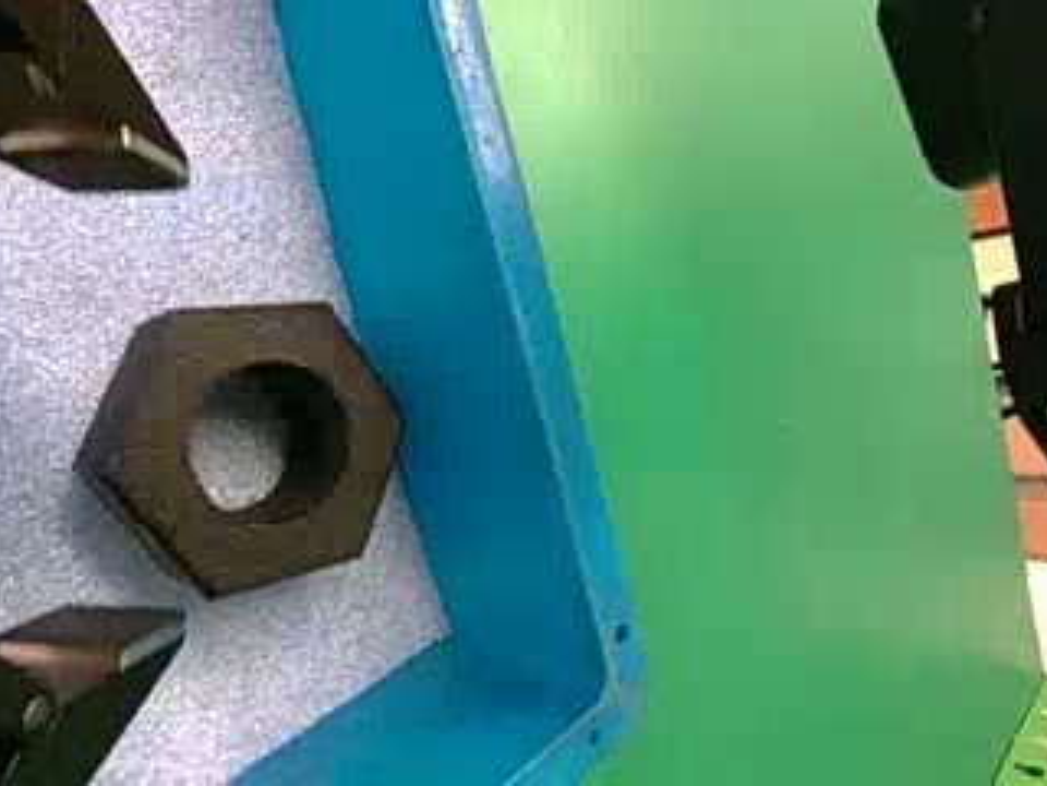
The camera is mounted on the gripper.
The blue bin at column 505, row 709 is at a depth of ten inches.
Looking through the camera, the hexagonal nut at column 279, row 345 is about nine inches away.
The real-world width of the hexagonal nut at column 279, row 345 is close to four inches.
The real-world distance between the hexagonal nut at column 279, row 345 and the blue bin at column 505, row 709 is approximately six inches.
